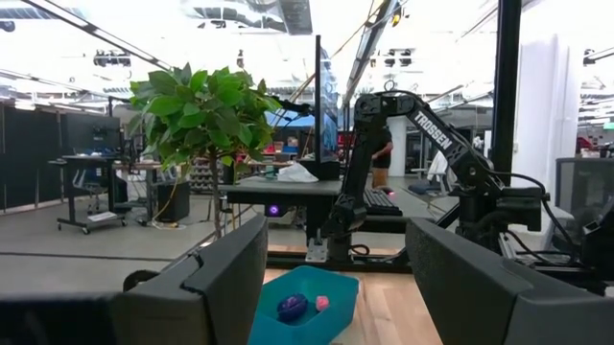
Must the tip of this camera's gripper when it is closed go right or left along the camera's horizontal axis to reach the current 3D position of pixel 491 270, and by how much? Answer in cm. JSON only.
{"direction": "right", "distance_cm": 2.9}

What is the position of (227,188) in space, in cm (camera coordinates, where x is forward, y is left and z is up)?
(123.6, 32.6, -5.1)

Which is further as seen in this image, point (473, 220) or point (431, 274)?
point (473, 220)

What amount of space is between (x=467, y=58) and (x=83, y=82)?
237.64 inches

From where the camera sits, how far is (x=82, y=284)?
8.127 ft

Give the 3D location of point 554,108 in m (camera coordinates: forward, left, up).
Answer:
(3.333, -2.664, 0.725)

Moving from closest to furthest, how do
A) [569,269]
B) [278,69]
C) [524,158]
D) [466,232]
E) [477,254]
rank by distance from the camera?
[477,254], [466,232], [569,269], [524,158], [278,69]

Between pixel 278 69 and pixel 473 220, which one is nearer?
pixel 473 220

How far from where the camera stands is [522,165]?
359.1cm

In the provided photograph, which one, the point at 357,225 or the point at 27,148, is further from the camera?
the point at 27,148

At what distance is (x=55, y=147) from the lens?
4.311 meters

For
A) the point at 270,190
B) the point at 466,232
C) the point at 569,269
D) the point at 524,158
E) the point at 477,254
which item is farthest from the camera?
the point at 524,158

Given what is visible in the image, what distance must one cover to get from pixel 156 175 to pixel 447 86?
4620mm

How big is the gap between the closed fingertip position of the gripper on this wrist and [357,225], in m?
0.648

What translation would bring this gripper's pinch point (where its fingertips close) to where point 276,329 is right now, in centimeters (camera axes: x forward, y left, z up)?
(31.7, 5.6, -19.3)

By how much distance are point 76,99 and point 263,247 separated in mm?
6412

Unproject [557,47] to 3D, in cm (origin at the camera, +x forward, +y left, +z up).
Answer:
(329.1, -266.0, 137.4)

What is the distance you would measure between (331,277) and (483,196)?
0.316m

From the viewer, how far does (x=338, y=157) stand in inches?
58.29

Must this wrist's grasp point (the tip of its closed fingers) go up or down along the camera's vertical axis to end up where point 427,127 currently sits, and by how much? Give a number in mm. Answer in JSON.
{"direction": "up", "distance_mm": 112}

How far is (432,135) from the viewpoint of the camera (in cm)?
59.9

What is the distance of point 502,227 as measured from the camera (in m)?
0.561

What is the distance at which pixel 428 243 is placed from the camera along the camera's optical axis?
3.50 inches

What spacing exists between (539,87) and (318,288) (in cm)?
400.5

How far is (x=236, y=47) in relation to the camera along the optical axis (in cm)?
461.4

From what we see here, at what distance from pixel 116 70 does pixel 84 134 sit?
1253 millimetres

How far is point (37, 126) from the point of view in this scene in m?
4.138
